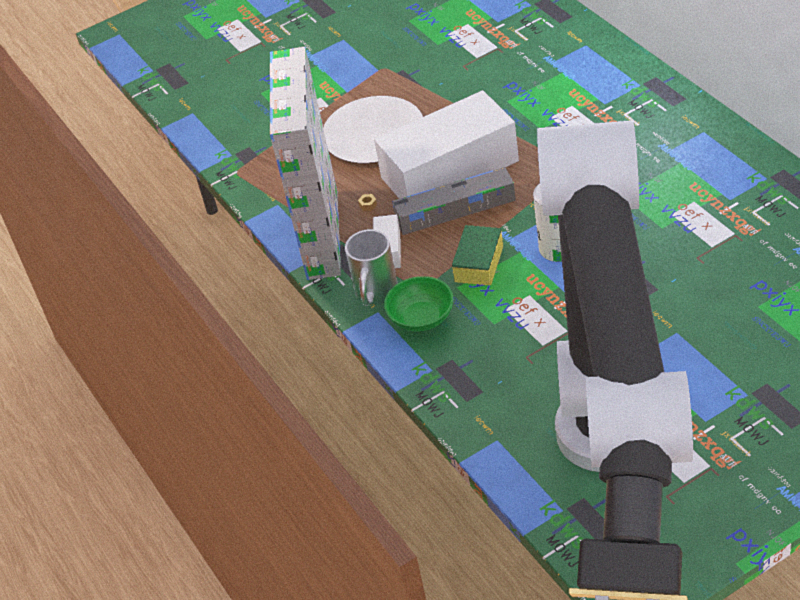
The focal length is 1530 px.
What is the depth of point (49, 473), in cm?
314.7
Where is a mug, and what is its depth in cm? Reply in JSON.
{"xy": [371, 266], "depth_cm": 230.2}
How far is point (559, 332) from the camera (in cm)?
226.8
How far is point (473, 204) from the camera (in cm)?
245.8
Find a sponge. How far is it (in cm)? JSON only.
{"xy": [477, 255], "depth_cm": 234.8}
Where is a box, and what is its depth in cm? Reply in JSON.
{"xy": [447, 146], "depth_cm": 246.6}
